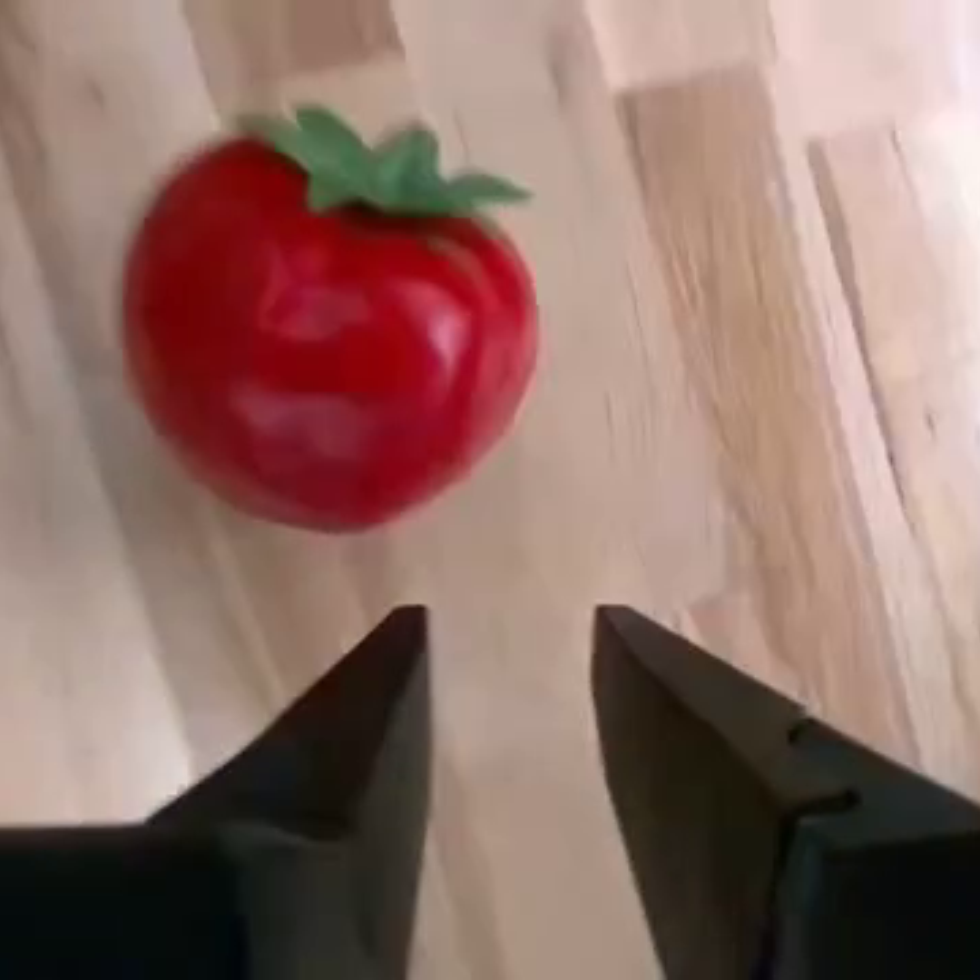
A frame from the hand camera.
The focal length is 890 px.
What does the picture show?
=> A shiny tomato with a leafy top sits in front of the two open dark jaws of a gripper.
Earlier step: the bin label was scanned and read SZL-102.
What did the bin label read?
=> The bin label read SZL-102.
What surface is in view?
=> It is a light wooden surface made of joined strips.
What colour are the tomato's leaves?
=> The leaves are green.
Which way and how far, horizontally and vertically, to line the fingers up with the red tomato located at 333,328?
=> left: 1.1 inches and up: 1.3 inches
